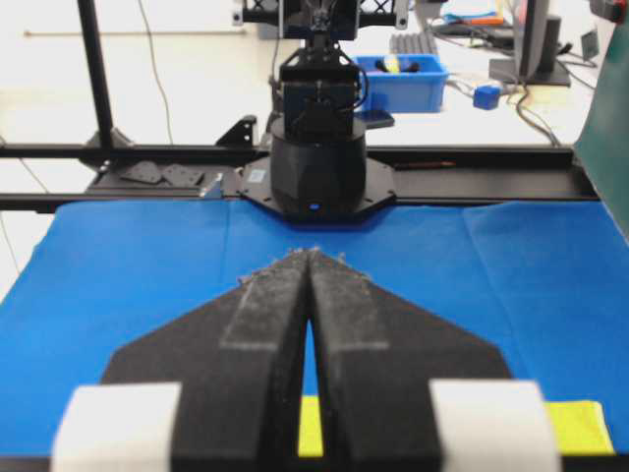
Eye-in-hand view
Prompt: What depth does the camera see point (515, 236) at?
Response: ~77.3 cm

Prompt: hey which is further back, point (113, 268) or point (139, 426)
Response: point (113, 268)

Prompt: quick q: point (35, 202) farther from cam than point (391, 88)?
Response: nope

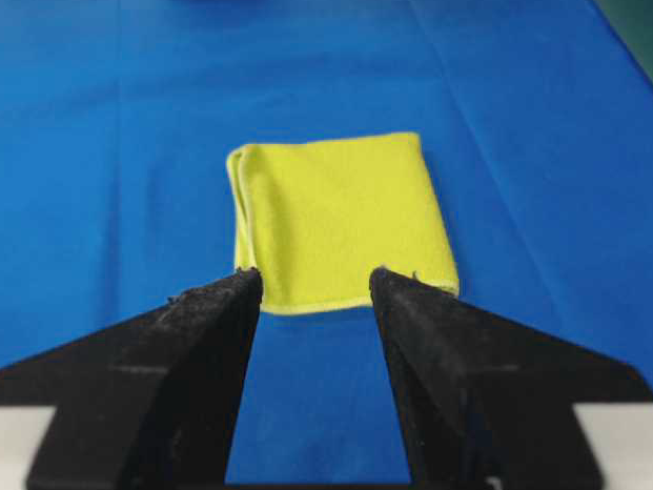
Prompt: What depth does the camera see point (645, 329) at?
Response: ~41.9 cm

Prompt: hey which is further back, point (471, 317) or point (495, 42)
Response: point (495, 42)

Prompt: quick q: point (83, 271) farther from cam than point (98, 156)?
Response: nope

